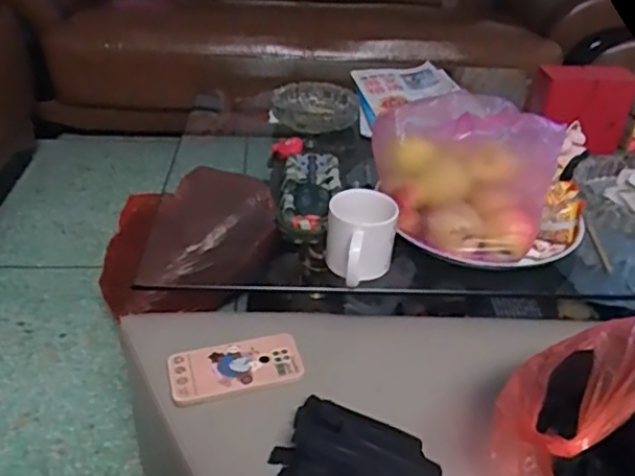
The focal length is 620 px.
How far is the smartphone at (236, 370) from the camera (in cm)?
72.0
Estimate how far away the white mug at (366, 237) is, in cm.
79.7
